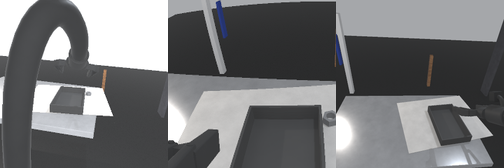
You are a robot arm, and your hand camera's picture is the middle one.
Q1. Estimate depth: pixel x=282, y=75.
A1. Around 176.6 centimeters

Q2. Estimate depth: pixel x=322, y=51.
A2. Around 200.5 centimeters

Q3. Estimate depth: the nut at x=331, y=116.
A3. Around 40.2 centimeters

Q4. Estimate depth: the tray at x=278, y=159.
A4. Around 34.7 centimeters

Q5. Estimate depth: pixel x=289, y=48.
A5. Around 221.7 centimeters

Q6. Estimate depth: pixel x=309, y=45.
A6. Around 218.2 centimeters

